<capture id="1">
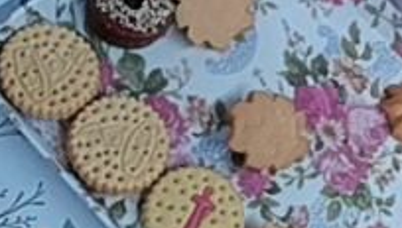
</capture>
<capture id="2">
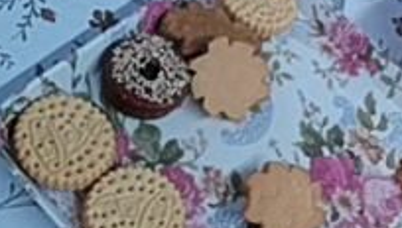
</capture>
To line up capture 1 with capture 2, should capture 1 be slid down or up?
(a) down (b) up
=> a
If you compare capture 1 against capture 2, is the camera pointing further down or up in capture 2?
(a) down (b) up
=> b
